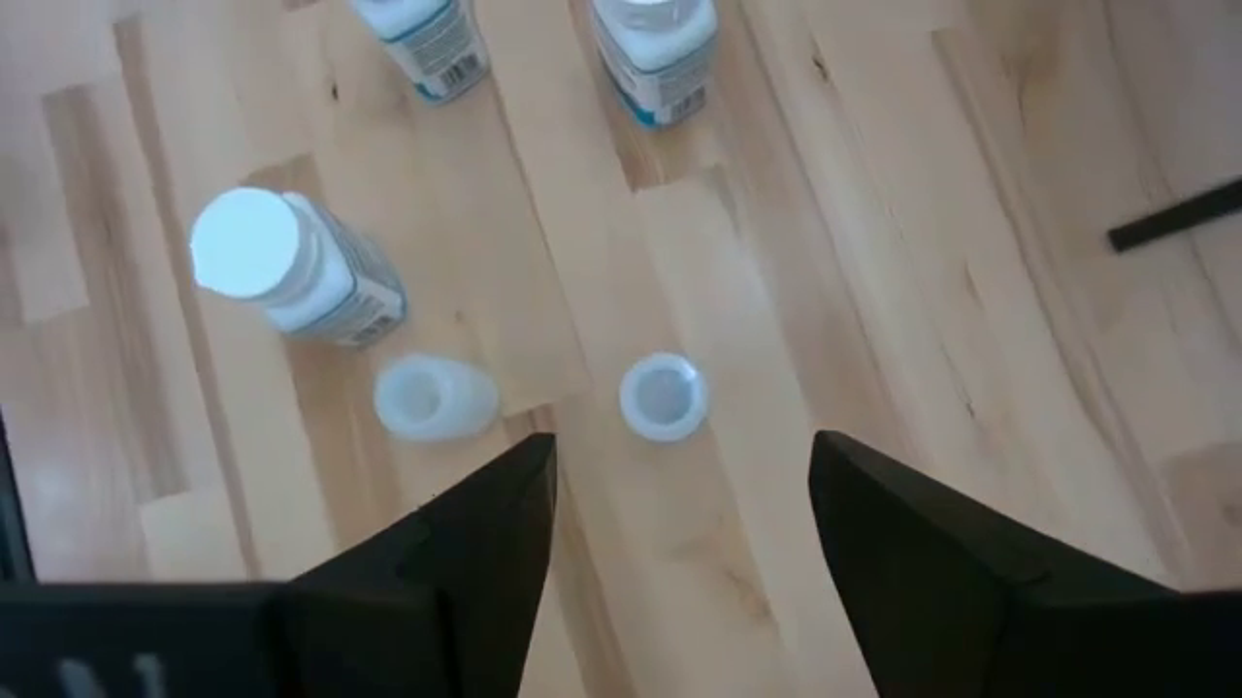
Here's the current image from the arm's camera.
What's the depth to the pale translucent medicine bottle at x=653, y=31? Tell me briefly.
22.3cm from the camera.
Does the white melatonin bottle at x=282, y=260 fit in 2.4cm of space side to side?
no
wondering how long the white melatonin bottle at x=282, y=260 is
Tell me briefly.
Probably 8.7cm.
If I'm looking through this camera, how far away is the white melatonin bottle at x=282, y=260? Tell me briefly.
It's roughly 21.3cm from the lens.
